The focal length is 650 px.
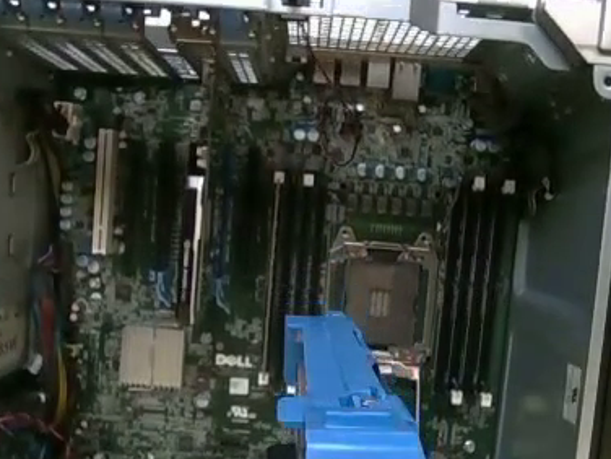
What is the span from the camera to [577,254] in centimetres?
36.2

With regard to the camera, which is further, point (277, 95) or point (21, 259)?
point (277, 95)

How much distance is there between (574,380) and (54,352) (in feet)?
0.994

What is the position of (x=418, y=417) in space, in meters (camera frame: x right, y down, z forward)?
(0.080, 0.133, 0.452)

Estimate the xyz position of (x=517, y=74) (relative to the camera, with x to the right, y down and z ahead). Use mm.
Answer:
(120, -88, 374)

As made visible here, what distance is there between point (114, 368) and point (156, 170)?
0.482 ft

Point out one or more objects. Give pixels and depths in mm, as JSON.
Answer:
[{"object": "motherboard", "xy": [257, 284], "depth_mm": 458}]

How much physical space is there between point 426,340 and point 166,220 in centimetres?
20.4

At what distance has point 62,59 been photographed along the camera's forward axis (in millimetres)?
413

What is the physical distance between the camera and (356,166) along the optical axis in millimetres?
452

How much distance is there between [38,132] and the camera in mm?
417

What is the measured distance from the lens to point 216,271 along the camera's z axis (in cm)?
44.7

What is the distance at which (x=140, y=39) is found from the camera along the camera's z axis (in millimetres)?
357

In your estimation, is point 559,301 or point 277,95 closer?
point 559,301

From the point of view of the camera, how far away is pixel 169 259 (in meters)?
0.458

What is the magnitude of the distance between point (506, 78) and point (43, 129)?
0.295 metres

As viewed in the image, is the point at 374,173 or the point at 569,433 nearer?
the point at 569,433

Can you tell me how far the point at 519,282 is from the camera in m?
0.458
